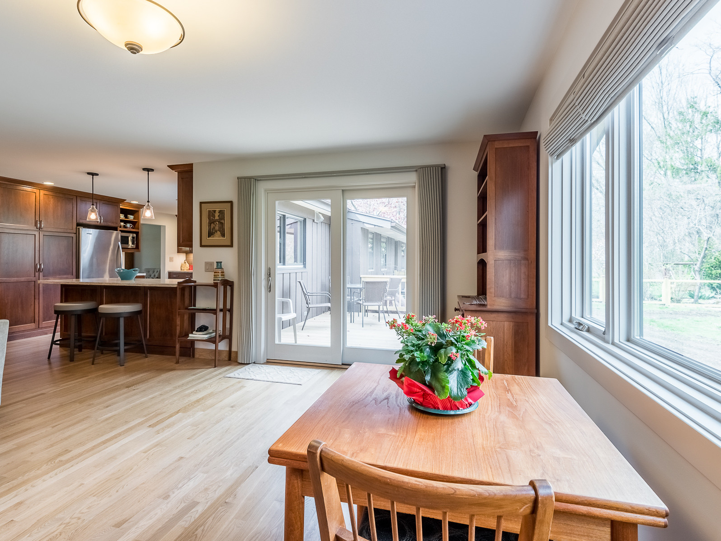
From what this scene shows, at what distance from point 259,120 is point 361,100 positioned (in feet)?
3.22

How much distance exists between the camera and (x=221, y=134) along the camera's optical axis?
12.5ft

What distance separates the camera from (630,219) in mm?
1584

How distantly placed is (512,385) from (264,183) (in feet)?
12.6

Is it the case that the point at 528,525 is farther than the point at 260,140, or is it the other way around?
the point at 260,140

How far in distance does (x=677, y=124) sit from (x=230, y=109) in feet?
9.55

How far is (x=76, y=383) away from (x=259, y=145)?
2986 mm

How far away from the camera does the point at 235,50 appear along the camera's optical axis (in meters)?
2.30

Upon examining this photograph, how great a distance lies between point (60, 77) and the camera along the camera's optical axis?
2.58 m

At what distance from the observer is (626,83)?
1.38m

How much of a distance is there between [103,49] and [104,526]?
8.19 ft

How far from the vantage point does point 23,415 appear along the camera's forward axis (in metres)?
2.97

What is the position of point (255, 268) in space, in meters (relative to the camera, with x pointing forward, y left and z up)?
(4.72, 1.26, 0.02)

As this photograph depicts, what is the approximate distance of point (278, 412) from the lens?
10.4 feet

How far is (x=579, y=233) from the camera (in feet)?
7.47

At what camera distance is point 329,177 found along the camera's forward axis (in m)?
4.47

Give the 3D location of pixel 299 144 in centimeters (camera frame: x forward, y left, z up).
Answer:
(418, 64, 132)

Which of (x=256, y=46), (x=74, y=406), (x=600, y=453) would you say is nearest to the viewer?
(x=600, y=453)

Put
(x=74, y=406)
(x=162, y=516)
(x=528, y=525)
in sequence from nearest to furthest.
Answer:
(x=528, y=525), (x=162, y=516), (x=74, y=406)

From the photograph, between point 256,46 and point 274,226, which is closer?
point 256,46

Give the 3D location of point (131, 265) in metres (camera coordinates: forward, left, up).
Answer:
(9.11, 5.34, 0.12)

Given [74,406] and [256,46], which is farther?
[74,406]

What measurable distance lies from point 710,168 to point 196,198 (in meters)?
4.86
